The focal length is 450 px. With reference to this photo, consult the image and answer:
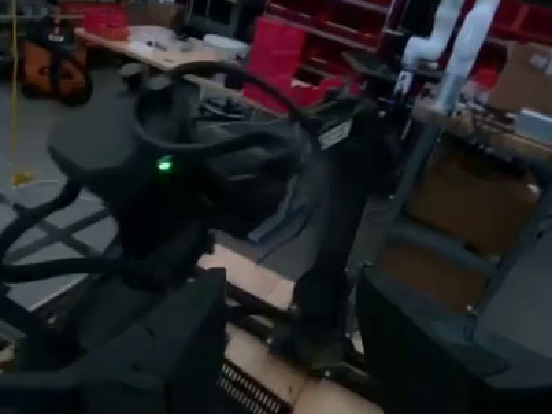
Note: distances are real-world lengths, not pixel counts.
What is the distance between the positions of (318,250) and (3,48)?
4.03 meters

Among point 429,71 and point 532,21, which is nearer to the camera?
point 429,71

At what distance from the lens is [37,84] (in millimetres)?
3587

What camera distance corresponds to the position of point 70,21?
12.394 ft

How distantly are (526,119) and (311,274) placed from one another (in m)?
1.70

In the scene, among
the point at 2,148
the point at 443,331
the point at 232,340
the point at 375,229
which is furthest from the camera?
the point at 2,148

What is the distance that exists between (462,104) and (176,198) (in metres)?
2.27

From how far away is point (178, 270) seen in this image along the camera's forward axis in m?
0.27

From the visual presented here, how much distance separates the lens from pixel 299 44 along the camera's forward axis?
2.21 meters

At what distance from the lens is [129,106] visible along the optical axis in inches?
9.43

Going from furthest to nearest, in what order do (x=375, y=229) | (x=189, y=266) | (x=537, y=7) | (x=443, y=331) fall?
(x=537, y=7) → (x=375, y=229) → (x=189, y=266) → (x=443, y=331)

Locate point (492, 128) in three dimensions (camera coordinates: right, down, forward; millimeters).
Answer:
(960, -350, 2011)

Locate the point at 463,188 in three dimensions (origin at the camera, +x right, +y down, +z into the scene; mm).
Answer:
(937, -92, 2258)

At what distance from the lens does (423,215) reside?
7.820 ft

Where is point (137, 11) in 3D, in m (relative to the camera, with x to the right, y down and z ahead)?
(-1.344, -1.892, 4.261)

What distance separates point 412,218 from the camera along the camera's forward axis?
2408 mm

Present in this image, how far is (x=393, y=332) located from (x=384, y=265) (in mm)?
2458

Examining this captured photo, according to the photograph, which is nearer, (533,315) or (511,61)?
(511,61)

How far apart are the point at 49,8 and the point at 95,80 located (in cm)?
67.1

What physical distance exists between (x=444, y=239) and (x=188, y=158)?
7.467 ft

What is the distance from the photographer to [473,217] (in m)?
2.29

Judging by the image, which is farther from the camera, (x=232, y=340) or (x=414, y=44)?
(x=414, y=44)

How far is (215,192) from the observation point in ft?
0.91
